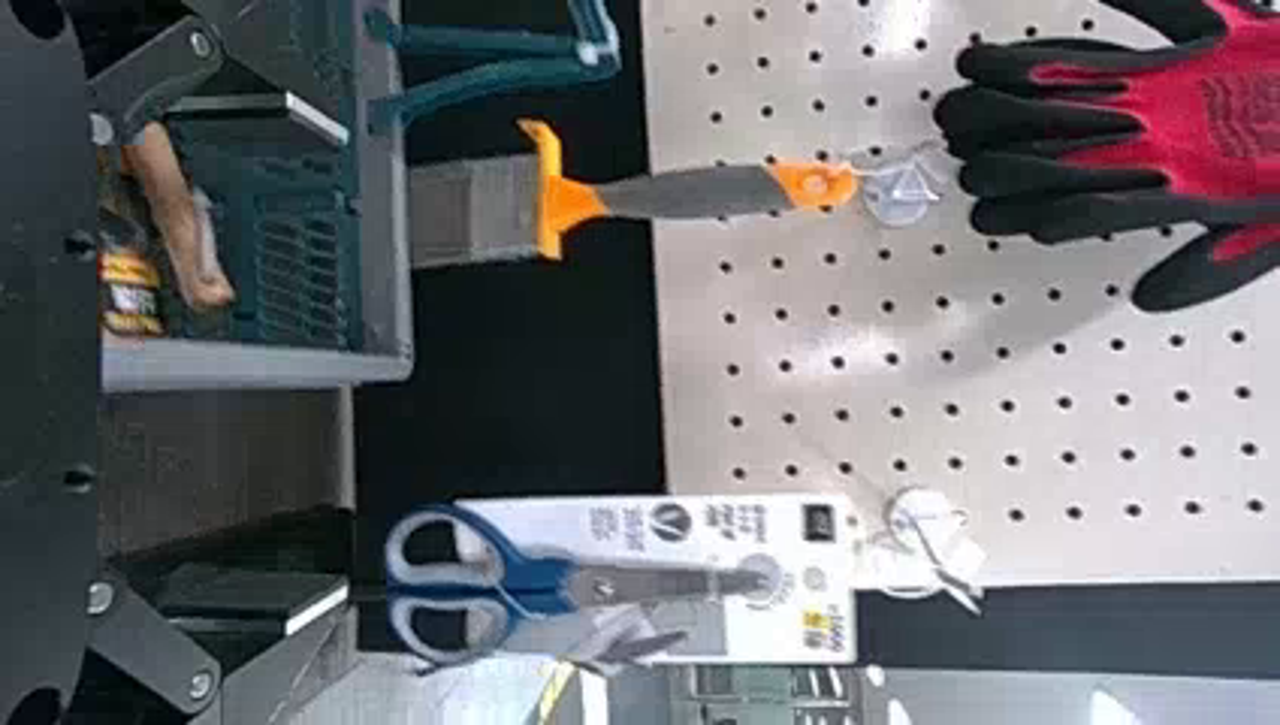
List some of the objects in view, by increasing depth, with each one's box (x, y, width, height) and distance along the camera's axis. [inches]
red black glove: [936, 0, 344, 311]; 10.7 in
blue scissors: [386, 504, 384, 164]; 11.8 in
yellow black bottle: [100, 208, 63, 130]; 11.9 in
orange gray scraper: [411, 121, 449, 148]; 12.4 in
white pegboard: [643, 0, 637, 586]; 13.7 in
white plastic hook: [885, 489, 99, 127]; 13.9 in

